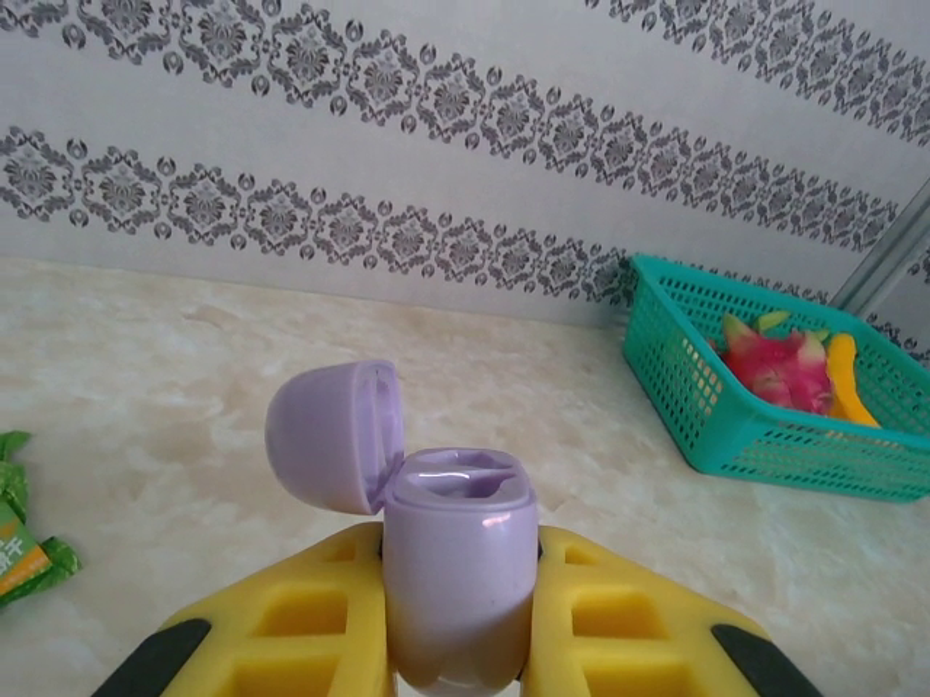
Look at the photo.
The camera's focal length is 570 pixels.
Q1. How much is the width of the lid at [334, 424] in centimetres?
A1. Around 2.2 centimetres, I'd say.

